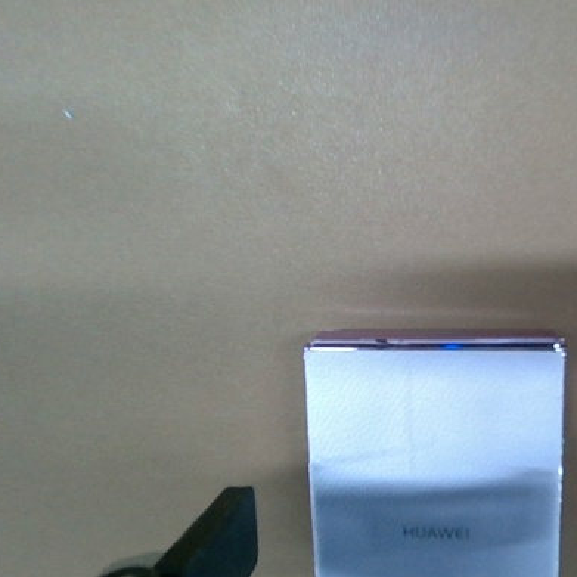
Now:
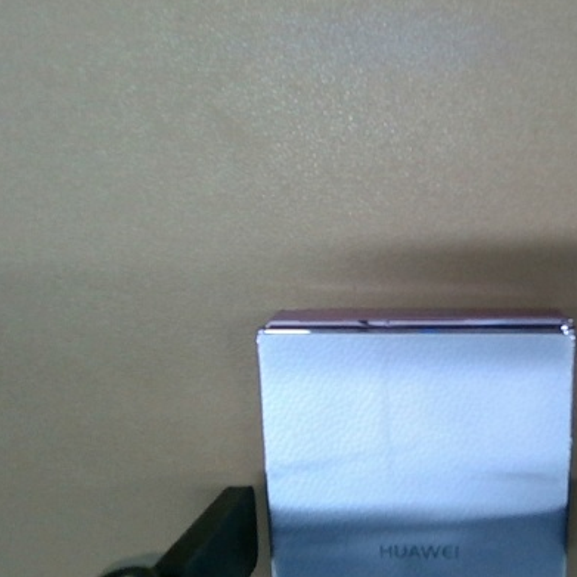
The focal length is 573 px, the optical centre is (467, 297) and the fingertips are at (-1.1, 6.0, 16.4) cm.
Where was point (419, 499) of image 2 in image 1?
[436, 488]
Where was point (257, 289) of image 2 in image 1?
[301, 313]
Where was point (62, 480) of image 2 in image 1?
[135, 472]
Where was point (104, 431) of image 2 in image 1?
[170, 431]
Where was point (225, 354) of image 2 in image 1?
[273, 367]
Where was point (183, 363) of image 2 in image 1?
[239, 374]
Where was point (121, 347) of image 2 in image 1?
[187, 361]
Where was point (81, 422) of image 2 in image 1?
[152, 423]
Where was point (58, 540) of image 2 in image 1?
[131, 523]
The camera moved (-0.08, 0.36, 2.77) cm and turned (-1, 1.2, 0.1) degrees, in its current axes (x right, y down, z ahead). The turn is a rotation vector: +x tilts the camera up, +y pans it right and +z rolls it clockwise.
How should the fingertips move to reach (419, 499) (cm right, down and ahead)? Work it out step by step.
Match in image 1: (436, 488)
Lens distortion: small
Corrected for the turn = (436, 488) rotated by (1, -1.2, -0.1) degrees = (424, 477)
Parallax in y = 477 - 499 = -22 px
Pixels from centre = 477 - 297 = 180 px
Depth = (focal length * move down - pixels from centre * move ahead) / parallax = (573 * 0.36 - 180 * 2.77) / (-22) = (206.28 - 498.6) / (-22) = -292.32 / (-22) = 13.3 cm
Right of the camera = (x - centre x) * depth / focal length = (419 - 467) * 13.3 / 573 = -1.1 cm
Down from the camera = (y - centre y) * depth / focal length = (499 - 297) * 13.3 / 573 = 4.7 cm
Offset = (right, down, depth) - fingertips = (-1.1, 4.7, 13.3) - (-1.1, 6.0, 16.4) = (0.0, -1.3, -3.1) cm
Between the fingers? maybe
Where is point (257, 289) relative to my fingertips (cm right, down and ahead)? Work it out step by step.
Match in image 1: (301, 313)
Lens distortion: small
Corrected for the turn = (301, 313) rotated by (1, -1.2, -0.1) degrees = (288, 303)
Parallax in x = 288 - 257 = 31 px
Pixels from centre = 288 - 467 = -179 px
Depth = (focal length * move right - pixels from centre * move ahead) / parallax = (573 * (-0.08) - (-179) * 2.77) / 31 = (-45.84 - (-495.83)) / 31 = 449.99 / 31 = 14.5 cm
Right of the camera = (x - centre x) * depth / focal length = (257 - 467) * 14.5 / 573 = -5.3 cm
Down from the camera = (y - centre y) * depth / focal length = (289 - 297) * 14.5 / 573 = -0.2 cm
Offset = (right, down, depth) - fingertips = (-5.3, -0.2, 14.5) - (-1.1, 6.0, 16.4) = (-4.2, -6.2, -1.9) cm
Between the fingers? no
